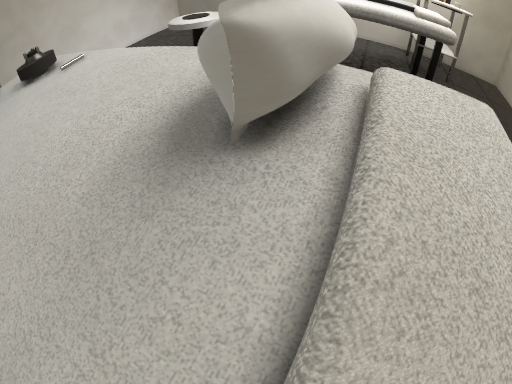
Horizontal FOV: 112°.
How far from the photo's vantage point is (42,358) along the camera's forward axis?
0.523ft

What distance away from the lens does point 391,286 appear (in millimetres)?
156

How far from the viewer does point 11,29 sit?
1.510 m

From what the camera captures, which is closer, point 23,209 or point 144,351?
point 144,351

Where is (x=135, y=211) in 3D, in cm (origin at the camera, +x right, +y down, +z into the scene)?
(-13.9, 2.3, 28.1)

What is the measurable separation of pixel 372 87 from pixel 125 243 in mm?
423

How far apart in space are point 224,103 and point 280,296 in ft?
0.783

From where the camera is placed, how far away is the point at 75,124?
42.5cm

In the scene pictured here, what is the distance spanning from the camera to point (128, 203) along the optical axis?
0.948ft

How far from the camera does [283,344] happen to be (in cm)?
18.7

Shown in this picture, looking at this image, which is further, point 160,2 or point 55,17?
point 160,2

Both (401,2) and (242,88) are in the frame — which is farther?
(401,2)

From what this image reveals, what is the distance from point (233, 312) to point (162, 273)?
0.078 meters

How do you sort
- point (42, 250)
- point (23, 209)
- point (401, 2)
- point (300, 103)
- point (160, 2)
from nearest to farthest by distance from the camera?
point (42, 250), point (23, 209), point (300, 103), point (401, 2), point (160, 2)

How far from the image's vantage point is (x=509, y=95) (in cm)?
209.7

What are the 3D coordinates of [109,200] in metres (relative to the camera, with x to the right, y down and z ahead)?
(-0.183, 0.011, 0.293)

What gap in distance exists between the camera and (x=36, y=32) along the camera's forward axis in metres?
1.819

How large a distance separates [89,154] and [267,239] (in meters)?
0.313

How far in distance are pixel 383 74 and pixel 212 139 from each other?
0.318 metres

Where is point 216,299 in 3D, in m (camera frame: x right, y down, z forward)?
(-0.035, 0.094, 0.215)

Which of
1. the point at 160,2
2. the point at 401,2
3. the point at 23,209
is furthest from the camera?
the point at 160,2

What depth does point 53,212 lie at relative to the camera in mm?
281

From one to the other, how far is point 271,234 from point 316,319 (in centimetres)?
11.0
